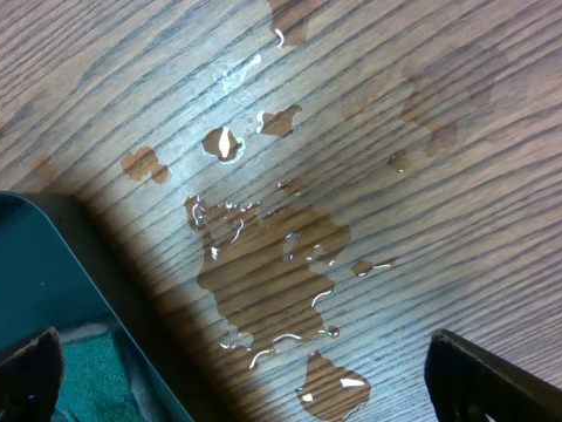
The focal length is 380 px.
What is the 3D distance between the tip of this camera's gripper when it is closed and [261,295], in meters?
0.110

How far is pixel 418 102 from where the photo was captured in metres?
0.186

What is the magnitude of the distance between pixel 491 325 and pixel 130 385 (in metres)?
0.188

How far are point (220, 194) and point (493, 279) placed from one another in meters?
0.145

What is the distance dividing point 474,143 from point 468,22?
5.4cm

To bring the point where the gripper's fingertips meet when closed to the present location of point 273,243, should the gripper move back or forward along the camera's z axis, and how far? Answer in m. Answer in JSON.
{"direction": "forward", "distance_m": 0.103}

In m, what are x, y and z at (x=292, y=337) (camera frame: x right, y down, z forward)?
(0.006, 0.068, 0.208)

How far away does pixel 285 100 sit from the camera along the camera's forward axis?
0.184 metres

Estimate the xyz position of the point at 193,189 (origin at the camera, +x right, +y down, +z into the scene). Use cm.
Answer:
(-4.5, -1.1, 19.2)

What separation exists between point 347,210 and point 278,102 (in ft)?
0.208

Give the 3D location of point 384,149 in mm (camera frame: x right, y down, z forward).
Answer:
(50, -30, 190)

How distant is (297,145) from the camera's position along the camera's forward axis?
189 millimetres

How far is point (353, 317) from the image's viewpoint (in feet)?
0.676

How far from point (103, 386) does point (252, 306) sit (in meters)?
0.084

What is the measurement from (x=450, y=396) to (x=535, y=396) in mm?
26

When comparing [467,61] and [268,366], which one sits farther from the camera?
[268,366]

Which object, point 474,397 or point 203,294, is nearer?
point 474,397

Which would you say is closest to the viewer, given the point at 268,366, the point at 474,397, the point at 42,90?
the point at 474,397

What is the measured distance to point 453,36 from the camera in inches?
7.11

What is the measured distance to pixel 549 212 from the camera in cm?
19.7

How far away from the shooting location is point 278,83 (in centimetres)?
18.3

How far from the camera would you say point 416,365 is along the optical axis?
0.212m

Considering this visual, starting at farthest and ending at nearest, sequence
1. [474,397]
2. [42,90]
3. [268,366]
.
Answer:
[268,366] → [42,90] → [474,397]

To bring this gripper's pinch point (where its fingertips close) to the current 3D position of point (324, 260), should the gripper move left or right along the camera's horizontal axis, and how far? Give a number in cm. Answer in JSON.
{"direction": "right", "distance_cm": 3.2}

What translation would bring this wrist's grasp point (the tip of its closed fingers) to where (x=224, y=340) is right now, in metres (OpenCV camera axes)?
(-0.022, 0.037, 0.114)

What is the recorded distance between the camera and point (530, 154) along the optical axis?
19.1cm

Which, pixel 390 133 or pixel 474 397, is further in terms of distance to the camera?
pixel 390 133
